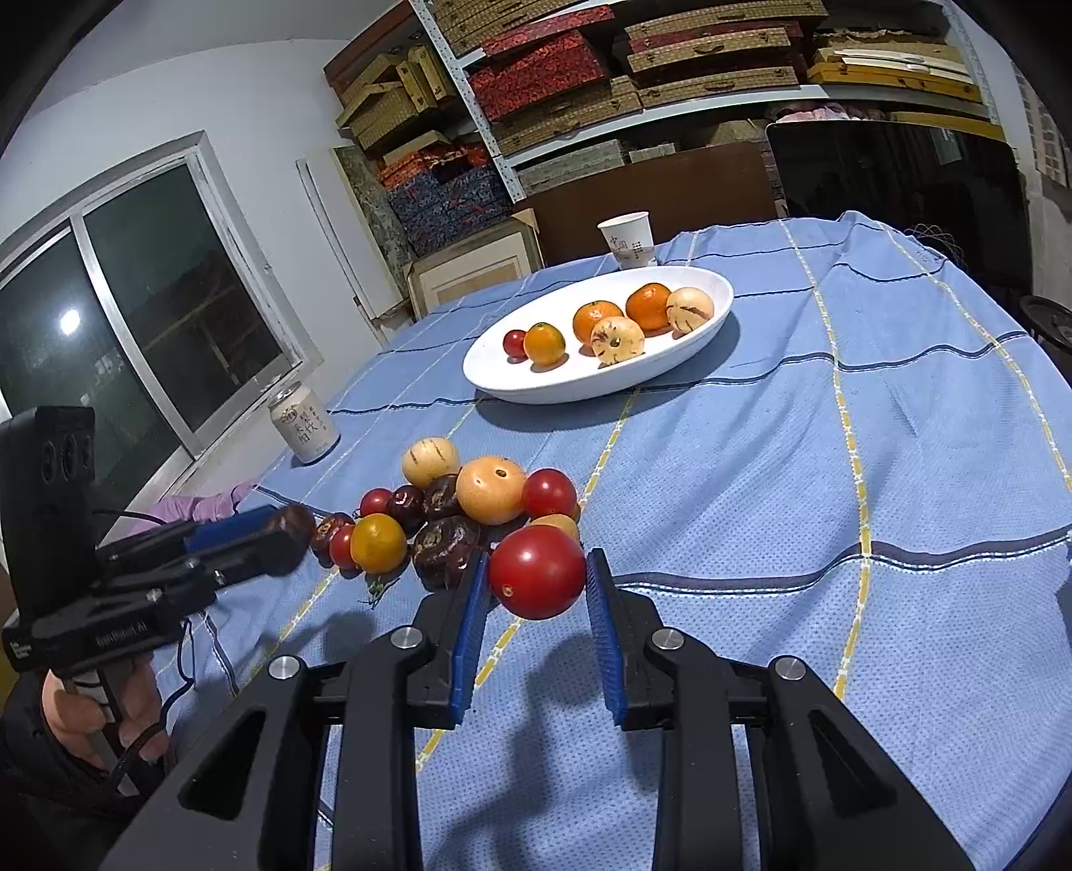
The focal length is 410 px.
Someone ordered these by distance from the lens, farthest first: the red tomato at (537, 573), then the paper cup. Is that correct or wrong?

wrong

If the paper cup tows the pale yellow round fruit at (433, 457) behind it, which way is the pair heading in the image, right or left?

right

If the pale yellow round fruit at (433, 457) stays put and the paper cup is nudged so they separate, which way is the paper cup nudged, right or left, as the camera sees it?

right

Reading the picture upward from its lower edge, which comes last, the pale yellow round fruit at (433, 457) or the paper cup?

the paper cup

In top-left-origin pixel coordinates, would checking whether the y of the red tomato at (537, 573) exceeds the y of the paper cup return true?

yes

If the camera were focused on the pale yellow round fruit at (433, 457), would switching to the paper cup mean focusing nearer?

no

